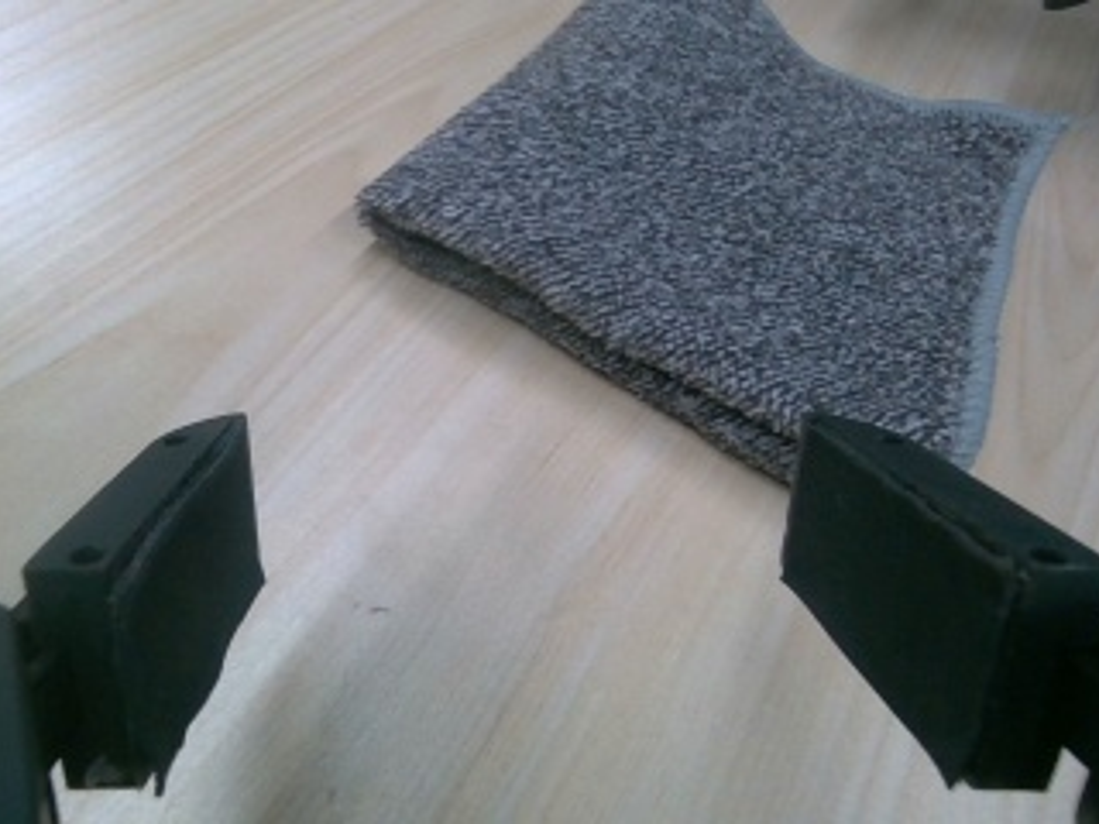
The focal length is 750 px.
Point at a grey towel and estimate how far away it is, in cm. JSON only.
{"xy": [733, 214], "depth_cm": 18.1}
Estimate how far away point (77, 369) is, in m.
0.159
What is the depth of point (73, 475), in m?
0.146
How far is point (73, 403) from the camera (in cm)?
15.5
